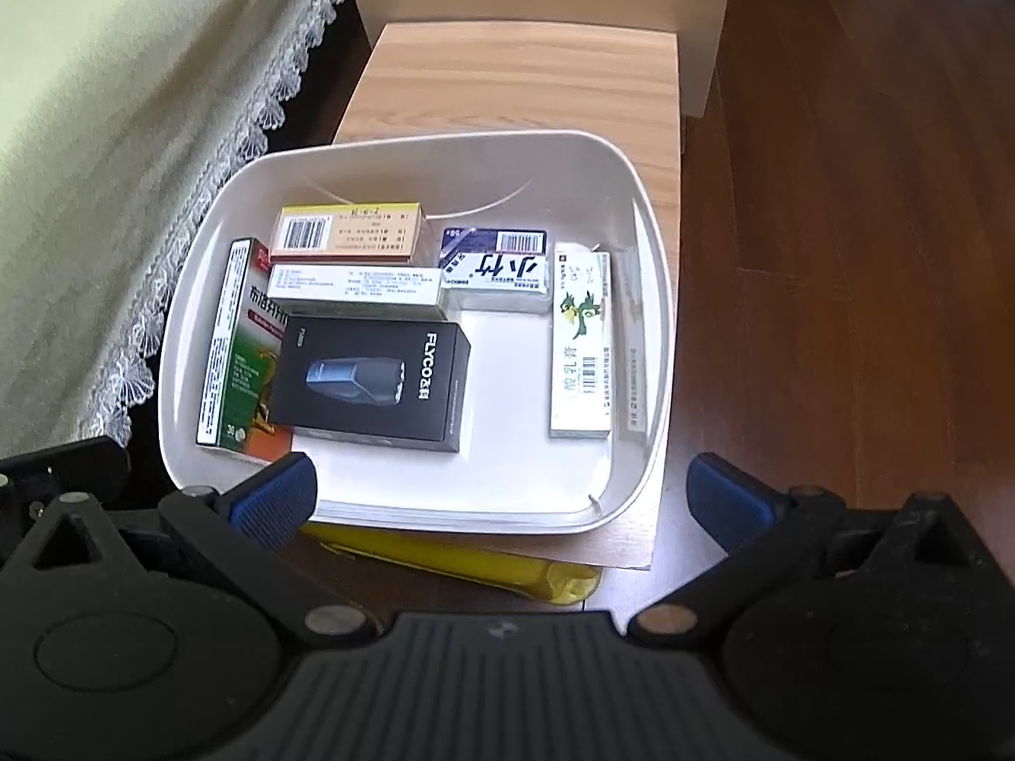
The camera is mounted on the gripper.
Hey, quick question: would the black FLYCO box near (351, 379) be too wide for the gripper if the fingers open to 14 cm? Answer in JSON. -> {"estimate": false}
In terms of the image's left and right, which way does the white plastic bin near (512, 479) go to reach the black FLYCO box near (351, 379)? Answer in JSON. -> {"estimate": "left"}
